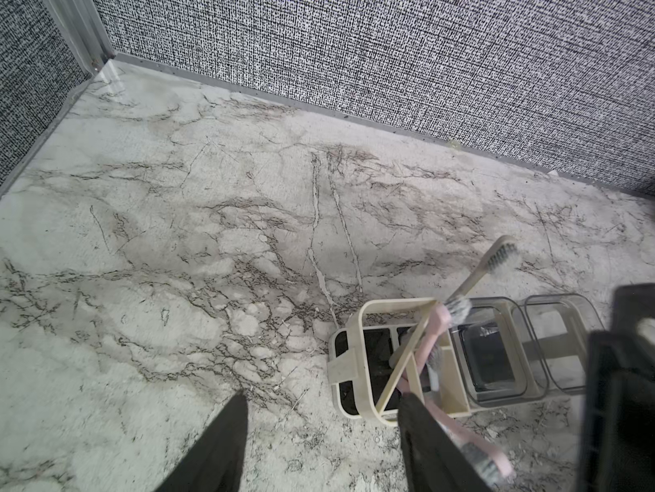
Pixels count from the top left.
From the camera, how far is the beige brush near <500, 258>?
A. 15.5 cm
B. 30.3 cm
A.
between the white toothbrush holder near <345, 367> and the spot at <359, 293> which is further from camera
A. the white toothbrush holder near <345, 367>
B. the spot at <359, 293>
B.
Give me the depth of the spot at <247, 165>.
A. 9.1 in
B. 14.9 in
B.
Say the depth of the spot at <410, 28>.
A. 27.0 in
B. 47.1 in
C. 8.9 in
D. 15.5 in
D.
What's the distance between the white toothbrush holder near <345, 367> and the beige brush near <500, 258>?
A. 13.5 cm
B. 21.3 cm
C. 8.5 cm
A.
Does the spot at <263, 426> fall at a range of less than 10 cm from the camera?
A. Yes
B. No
B.
